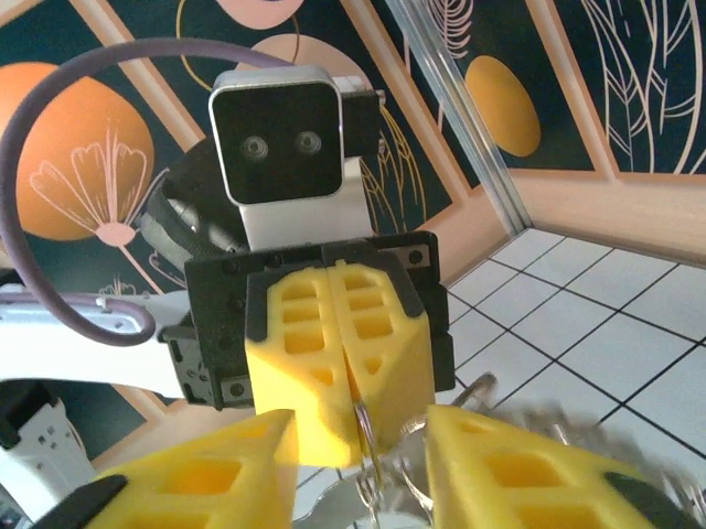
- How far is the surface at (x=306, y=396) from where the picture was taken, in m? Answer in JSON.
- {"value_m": 0.102}
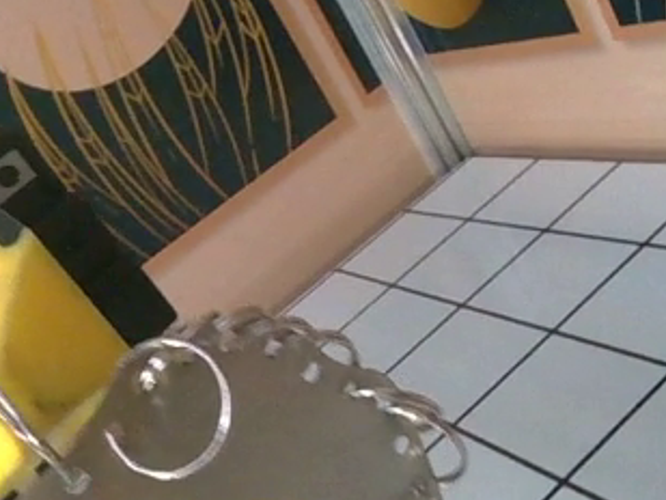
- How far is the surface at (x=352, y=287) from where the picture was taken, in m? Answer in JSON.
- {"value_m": 0.819}
